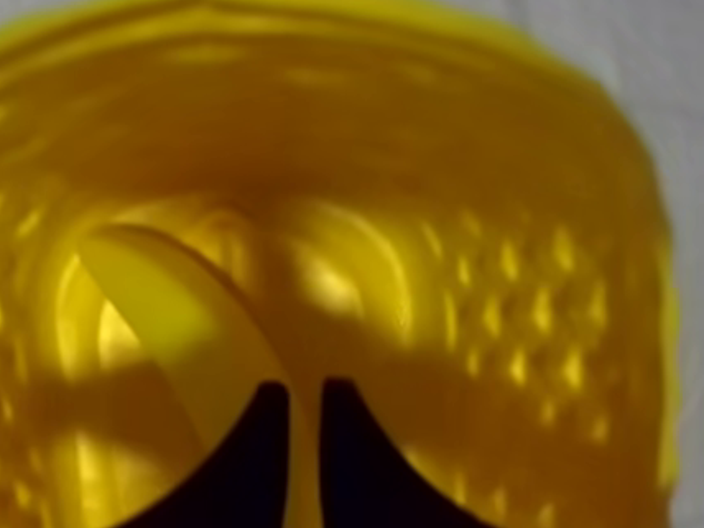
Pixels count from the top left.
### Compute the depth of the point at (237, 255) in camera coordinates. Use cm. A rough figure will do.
20 centimetres

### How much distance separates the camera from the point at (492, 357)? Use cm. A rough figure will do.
19 centimetres

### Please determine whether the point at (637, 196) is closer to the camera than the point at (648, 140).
yes

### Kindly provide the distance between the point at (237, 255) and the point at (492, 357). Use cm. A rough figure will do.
9 centimetres

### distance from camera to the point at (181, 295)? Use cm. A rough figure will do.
19 centimetres

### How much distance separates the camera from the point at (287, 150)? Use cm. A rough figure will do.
18 centimetres

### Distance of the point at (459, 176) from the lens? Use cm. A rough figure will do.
17 centimetres

